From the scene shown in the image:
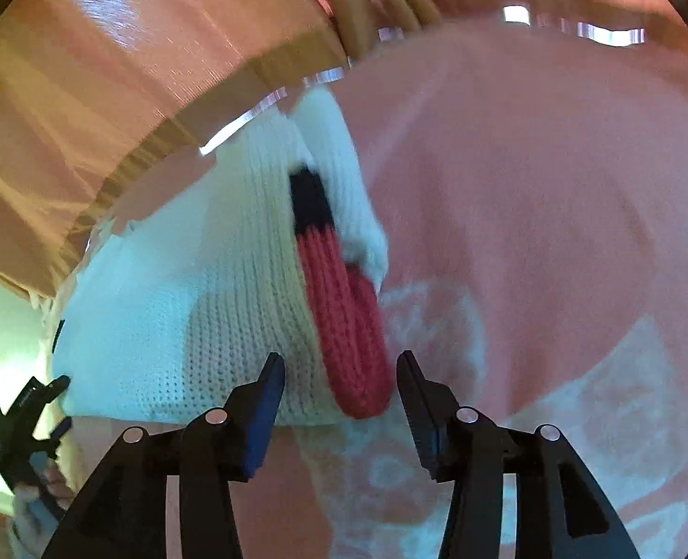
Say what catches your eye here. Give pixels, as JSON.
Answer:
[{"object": "red cuff", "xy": [352, 339]}]

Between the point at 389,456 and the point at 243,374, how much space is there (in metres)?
0.080

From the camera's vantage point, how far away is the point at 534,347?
0.355 feet

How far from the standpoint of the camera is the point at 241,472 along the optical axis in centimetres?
5.9

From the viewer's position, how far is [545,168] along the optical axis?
0.145m

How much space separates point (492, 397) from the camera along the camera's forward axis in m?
0.107

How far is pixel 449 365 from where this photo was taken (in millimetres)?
122

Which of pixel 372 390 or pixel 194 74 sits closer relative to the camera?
pixel 372 390

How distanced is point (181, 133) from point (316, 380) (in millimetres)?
472

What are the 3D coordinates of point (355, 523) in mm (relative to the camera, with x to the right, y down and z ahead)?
(7, 115, 101)

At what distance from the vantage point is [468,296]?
133mm

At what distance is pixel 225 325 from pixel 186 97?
0.347 metres

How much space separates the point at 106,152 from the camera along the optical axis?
0.348 meters

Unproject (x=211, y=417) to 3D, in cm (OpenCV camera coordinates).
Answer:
(-3.8, 4.0, 7.0)

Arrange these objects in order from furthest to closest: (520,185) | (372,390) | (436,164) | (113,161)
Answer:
(113,161) > (436,164) > (520,185) > (372,390)

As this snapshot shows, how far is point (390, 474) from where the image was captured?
108 mm

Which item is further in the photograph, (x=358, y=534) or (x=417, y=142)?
(x=417, y=142)

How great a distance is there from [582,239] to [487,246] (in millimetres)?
59
